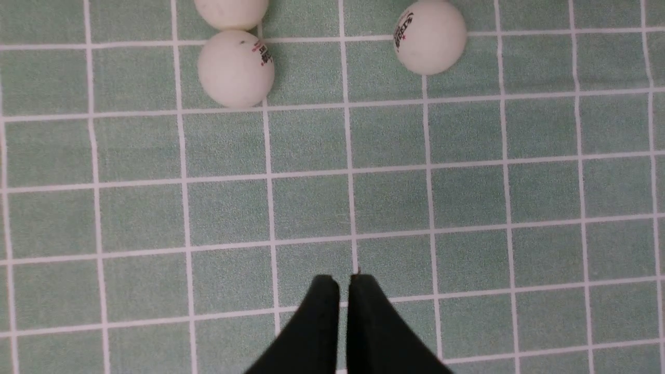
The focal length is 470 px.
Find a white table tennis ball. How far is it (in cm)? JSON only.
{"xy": [430, 30], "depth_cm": 24.5}
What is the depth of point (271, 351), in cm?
8.0
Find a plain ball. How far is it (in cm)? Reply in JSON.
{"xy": [229, 19], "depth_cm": 24.4}
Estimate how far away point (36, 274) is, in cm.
25.8
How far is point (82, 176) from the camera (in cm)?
26.1
